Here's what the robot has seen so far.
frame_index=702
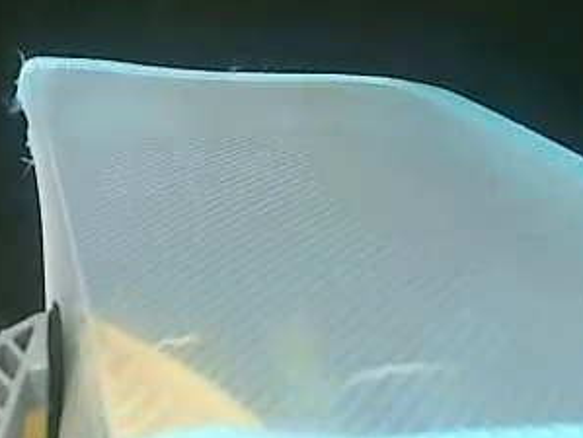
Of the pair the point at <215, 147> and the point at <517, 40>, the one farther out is the point at <517, 40>.
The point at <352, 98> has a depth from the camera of 274 mm.
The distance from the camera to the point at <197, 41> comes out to 300 mm.
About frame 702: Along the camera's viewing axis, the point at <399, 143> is 263 mm out.
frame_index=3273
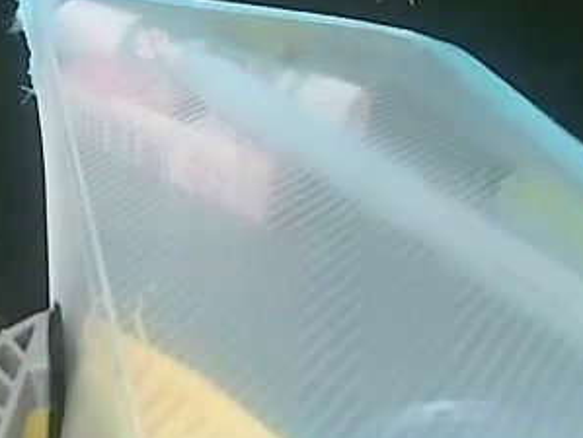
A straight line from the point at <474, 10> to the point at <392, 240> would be 99 mm long.
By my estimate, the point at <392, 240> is 244 mm from the camera.
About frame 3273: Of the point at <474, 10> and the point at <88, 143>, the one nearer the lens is the point at <88, 143>.
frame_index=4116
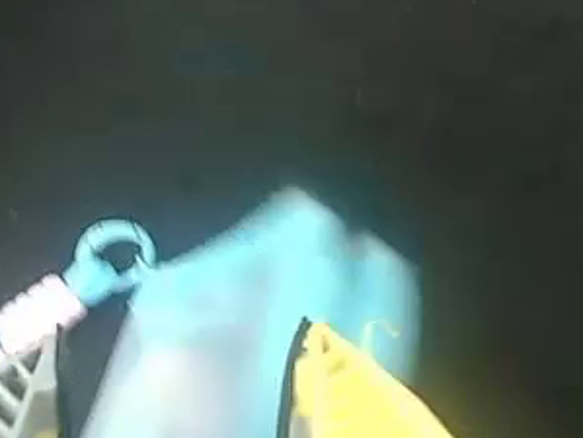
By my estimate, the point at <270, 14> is 355 mm from the camera.
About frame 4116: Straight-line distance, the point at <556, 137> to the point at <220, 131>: 117 mm.
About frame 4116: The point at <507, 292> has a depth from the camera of 288 mm.
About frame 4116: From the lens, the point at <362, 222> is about 308 mm away.
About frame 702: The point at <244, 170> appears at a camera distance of 242 mm.
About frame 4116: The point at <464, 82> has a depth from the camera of 324 mm.
